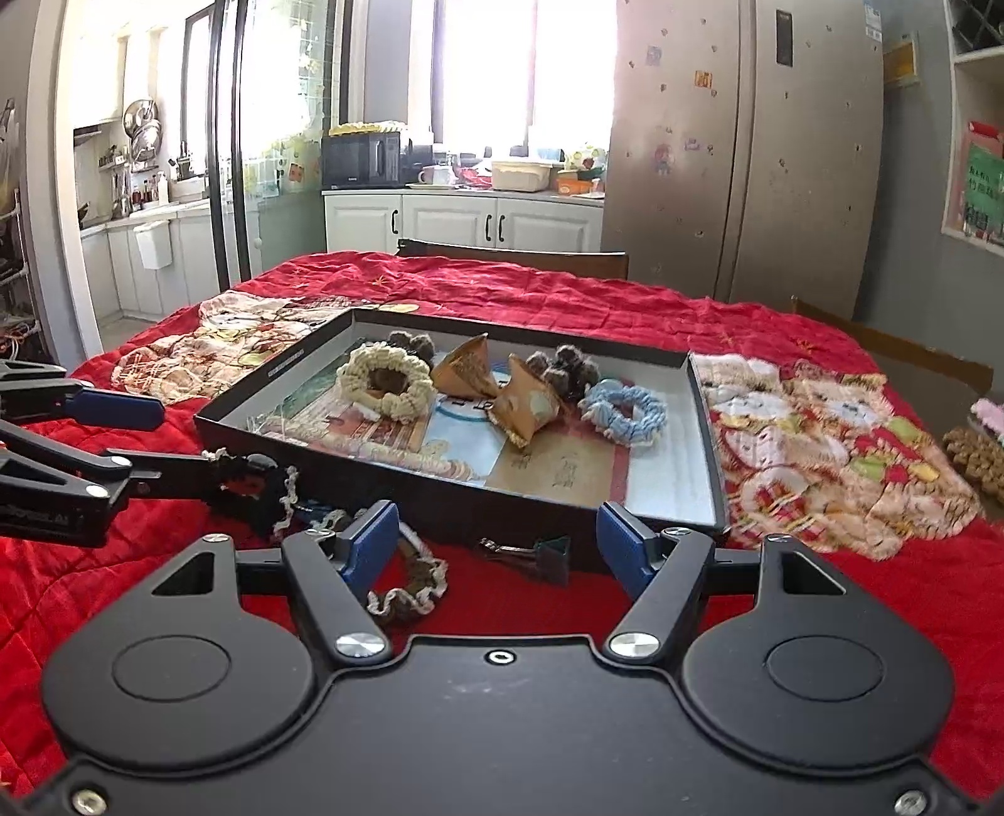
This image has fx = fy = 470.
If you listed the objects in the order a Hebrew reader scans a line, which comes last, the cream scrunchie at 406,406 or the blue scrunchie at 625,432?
the cream scrunchie
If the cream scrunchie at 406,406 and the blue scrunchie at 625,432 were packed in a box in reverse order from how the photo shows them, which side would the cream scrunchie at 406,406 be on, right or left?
right
